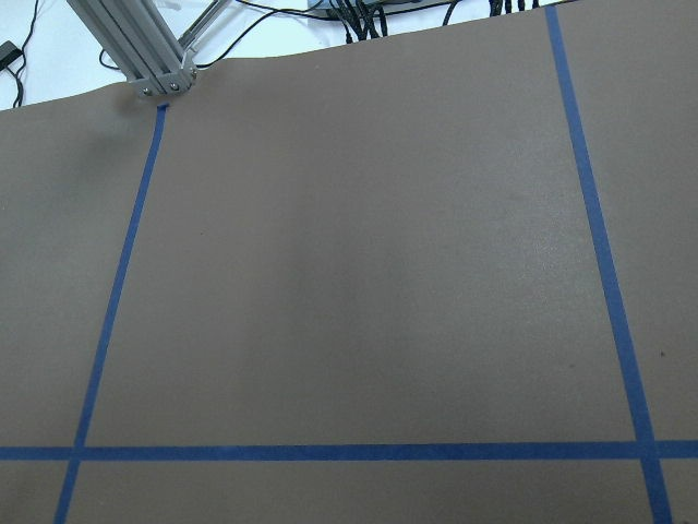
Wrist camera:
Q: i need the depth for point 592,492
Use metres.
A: About 0.292 m.
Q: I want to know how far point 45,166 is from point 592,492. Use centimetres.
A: About 59.3 cm.
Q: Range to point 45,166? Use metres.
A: Approximately 0.553 m.
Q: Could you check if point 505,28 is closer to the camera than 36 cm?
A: No
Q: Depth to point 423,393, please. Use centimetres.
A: 34.2 cm, roughly.
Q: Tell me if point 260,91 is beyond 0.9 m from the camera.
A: No
